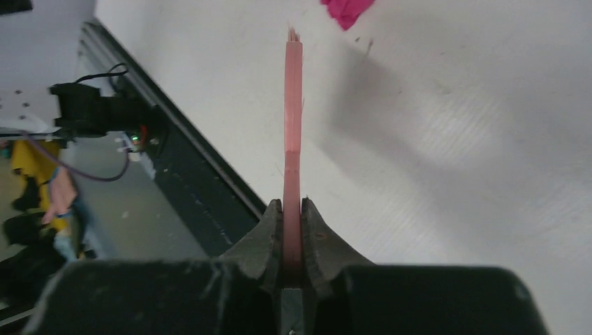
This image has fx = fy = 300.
Between the point at <167, 186> and the point at <82, 188>, which is at greater depth? Use a full sentence. Given the point at <167, 186> and the point at <82, 188>, the farther one from the lens is the point at <82, 188>.
How far from the camera would you say the point at <20, 214> is? Use a full sentence. The camera sees the point at <20, 214> at a depth of 255.2 centimetres.
please estimate depth for the point at <575, 102>
Use a full sentence. Measured from the camera, the point at <575, 102> is 21.8 centimetres away.
How far into the scene is the point at <303, 150>, counting from the camera? Use a full sentence. The point at <303, 150> sits 36.4 centimetres from the camera.
